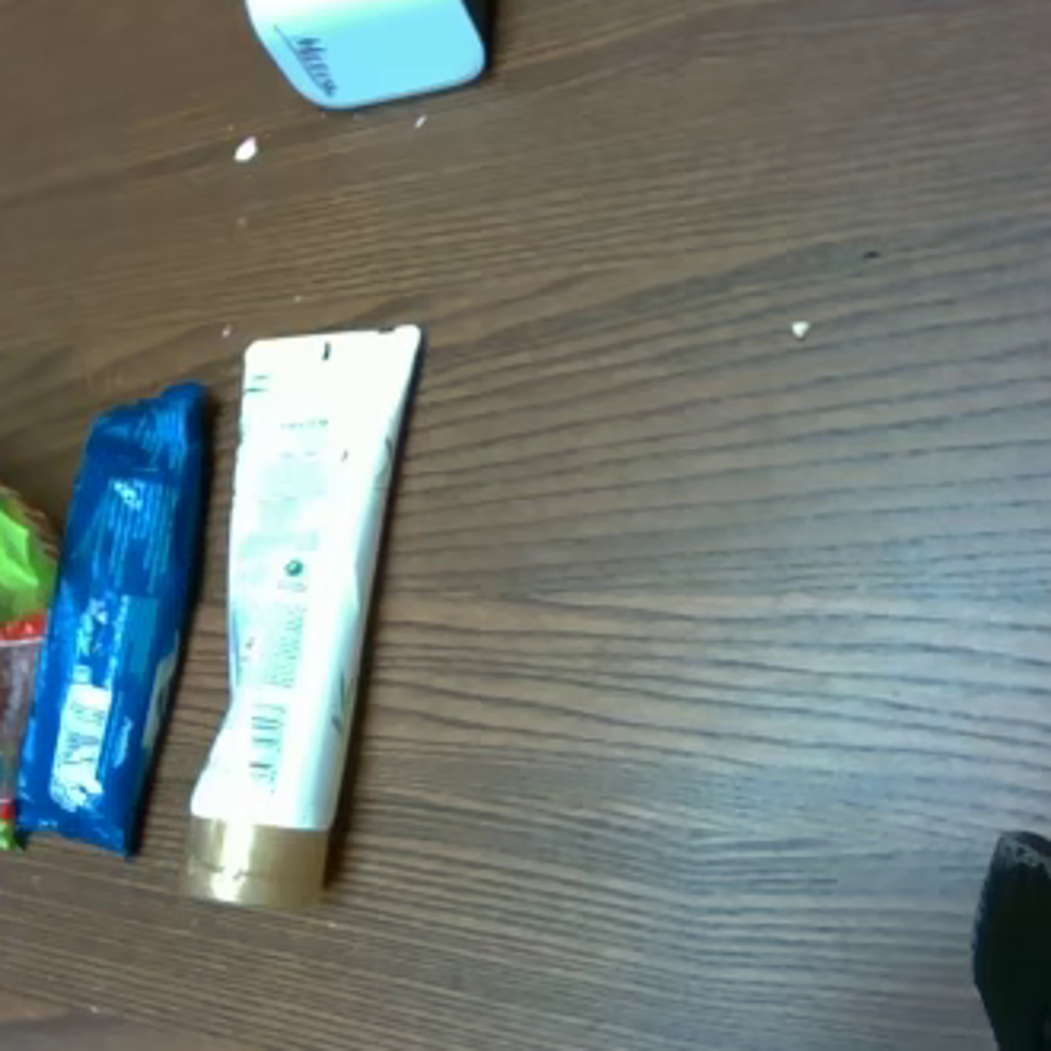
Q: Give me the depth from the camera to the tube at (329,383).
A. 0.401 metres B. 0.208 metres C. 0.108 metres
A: A. 0.401 metres
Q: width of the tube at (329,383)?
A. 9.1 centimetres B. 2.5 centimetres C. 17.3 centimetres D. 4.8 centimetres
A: D. 4.8 centimetres
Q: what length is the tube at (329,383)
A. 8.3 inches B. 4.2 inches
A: A. 8.3 inches
